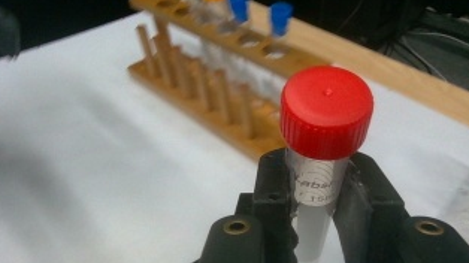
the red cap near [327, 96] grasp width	0.017 m
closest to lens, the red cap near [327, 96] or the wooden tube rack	the red cap
